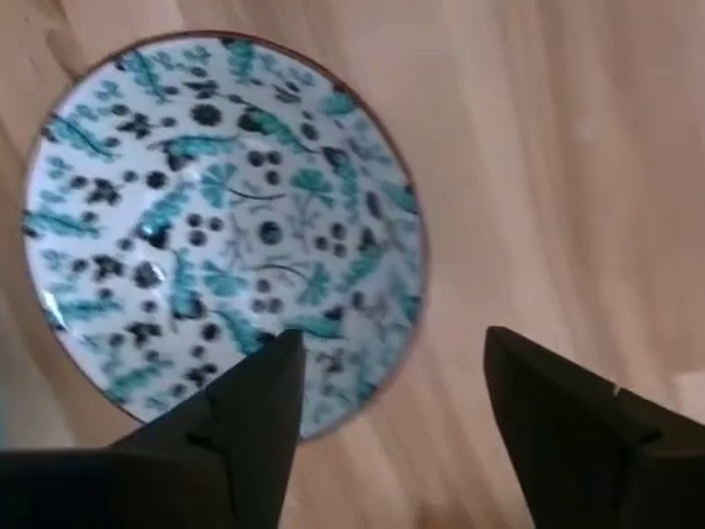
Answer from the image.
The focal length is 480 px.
Relative to the hand, does the patterned bowl at (223, 221) fall on the left or right? -> Looks like left.
How much further along its pointing direction must the tool tip go to reach the level of the patterned bowl at (223, 221), in inches? -> Something like 3.4in.
